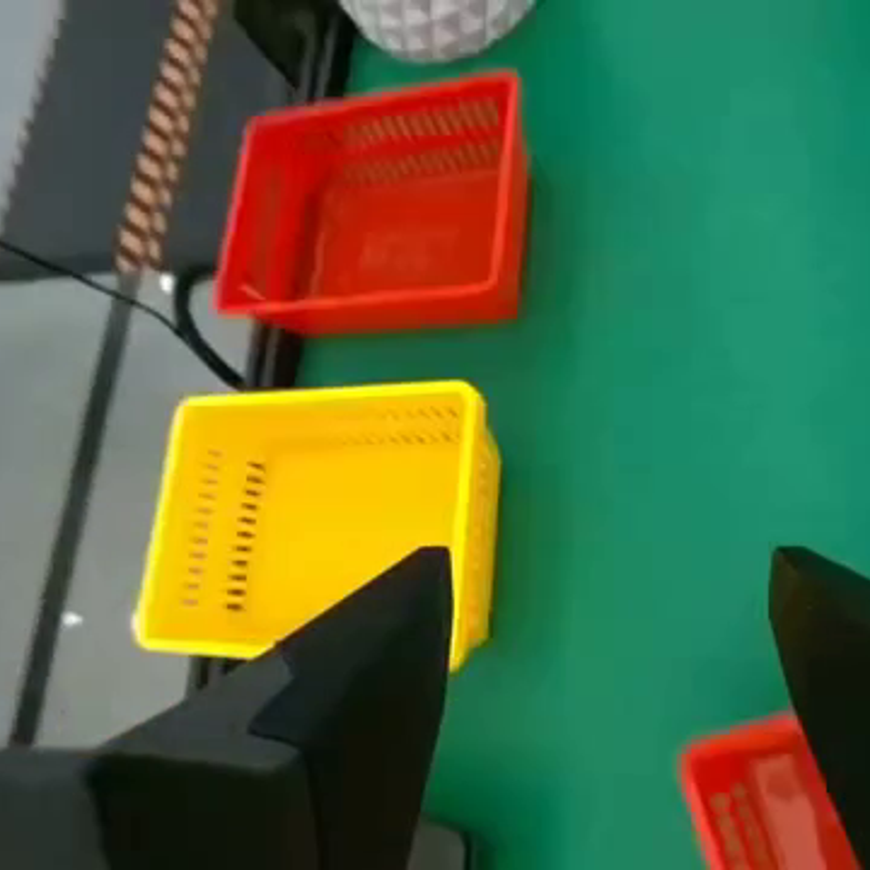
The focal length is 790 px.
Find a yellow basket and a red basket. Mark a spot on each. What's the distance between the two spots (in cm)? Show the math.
Yellow basket: at (320, 479), depth ≈ 38.2 cm
Red basket: at (378, 206), depth ≈ 41.6 cm
Gap across the image ≈ 14.5 cm
Depth gap = 41.6 - 38.2 = 3.4 cm
Total distance = √(gap across the image² + depth gap²) = √(14.5² + 3.4²) = 14.9 cm
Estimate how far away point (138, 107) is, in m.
1.789
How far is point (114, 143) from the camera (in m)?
1.789
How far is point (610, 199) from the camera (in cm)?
38.0
